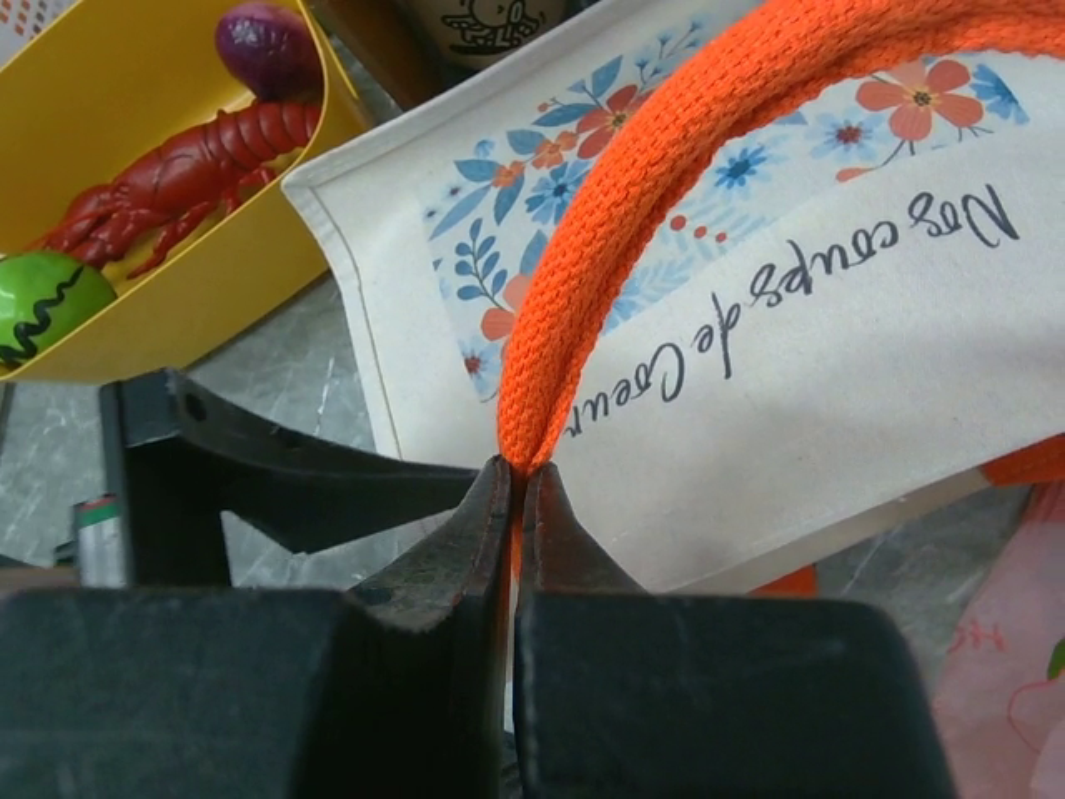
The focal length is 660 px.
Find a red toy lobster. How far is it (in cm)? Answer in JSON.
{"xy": [217, 158], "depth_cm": 44.4}
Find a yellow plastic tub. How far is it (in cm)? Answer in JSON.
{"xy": [123, 74], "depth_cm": 47.2}
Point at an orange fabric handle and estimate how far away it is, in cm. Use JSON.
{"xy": [792, 49], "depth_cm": 9.7}
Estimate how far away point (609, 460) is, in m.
0.24
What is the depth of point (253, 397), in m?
0.49
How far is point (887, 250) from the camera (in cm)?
21.1
